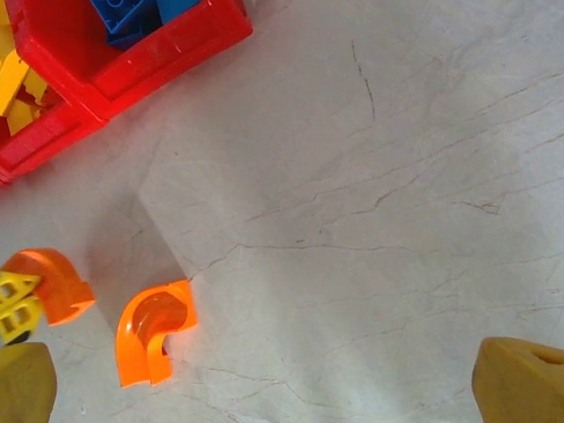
Between the surface at (401, 216) and the surface at (142, 296), the greater distance from the camera belongs to the surface at (142, 296).
As for the surface at (51, 384) and the surface at (323, 68), the farther away is the surface at (323, 68).
The distance of the surface at (323, 68) from the surface at (24, 164) is about 23.7 cm.
